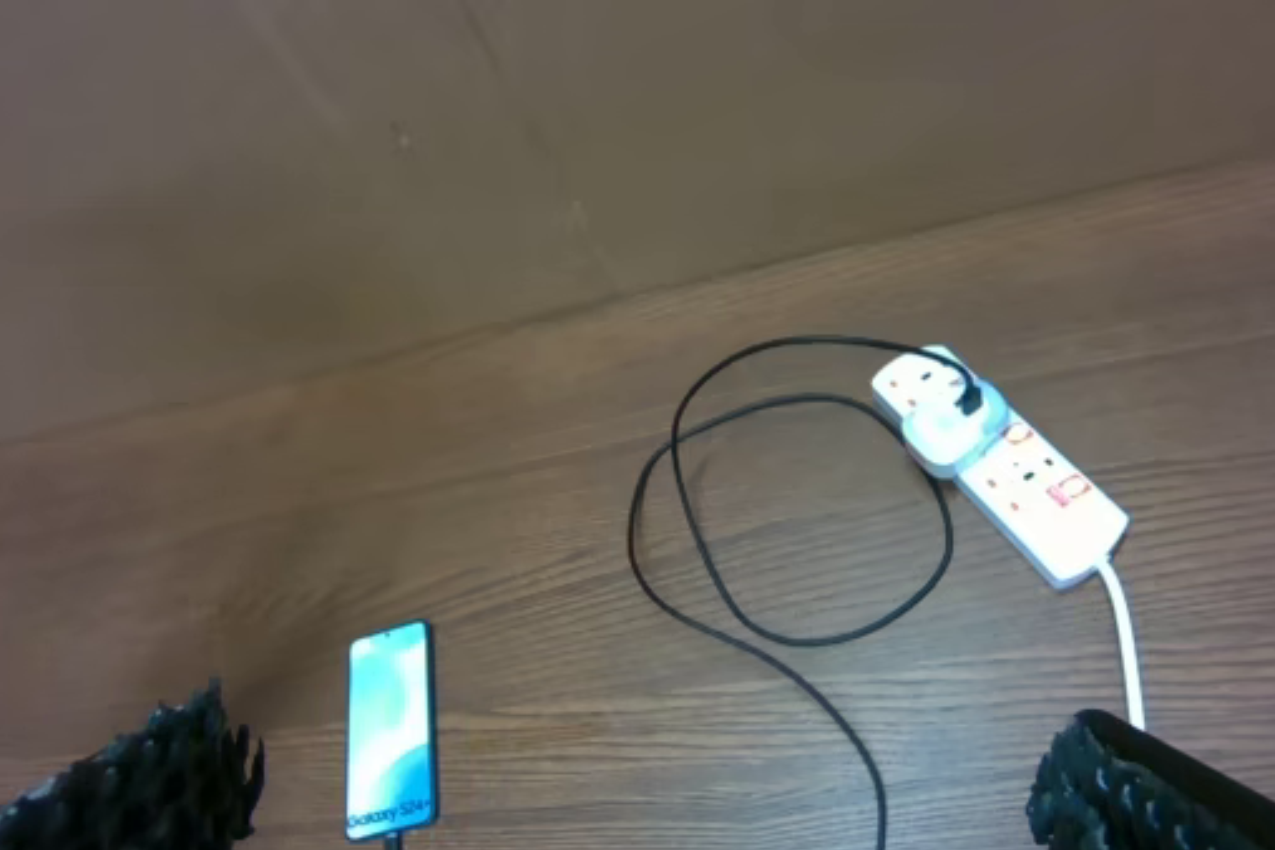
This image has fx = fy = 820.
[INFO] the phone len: 154 millimetres
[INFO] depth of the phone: 654 millimetres
